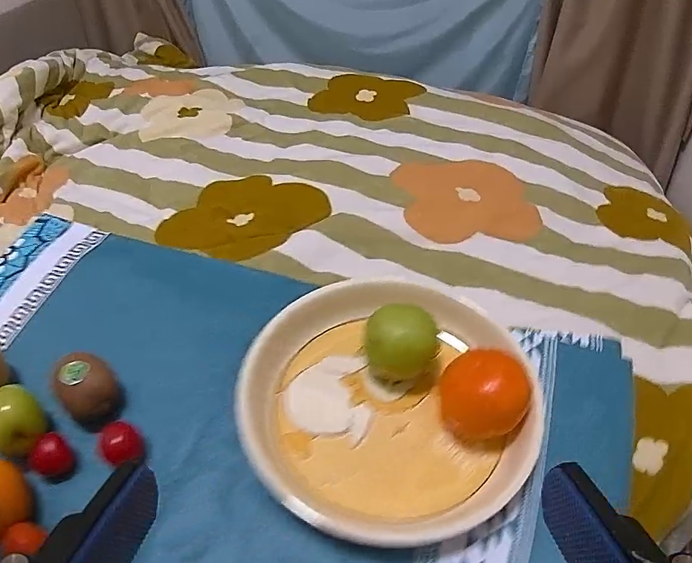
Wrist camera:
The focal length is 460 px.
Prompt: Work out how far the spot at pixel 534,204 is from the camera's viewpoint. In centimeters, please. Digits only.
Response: 80.8

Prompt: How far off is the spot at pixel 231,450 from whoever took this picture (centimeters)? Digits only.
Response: 28.2

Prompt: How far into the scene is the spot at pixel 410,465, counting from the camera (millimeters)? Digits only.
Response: 272

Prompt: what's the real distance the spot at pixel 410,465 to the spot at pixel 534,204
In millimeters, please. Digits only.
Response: 676

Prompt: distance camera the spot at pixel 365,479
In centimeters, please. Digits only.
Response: 26.5

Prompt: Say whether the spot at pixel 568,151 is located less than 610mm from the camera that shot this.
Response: nope

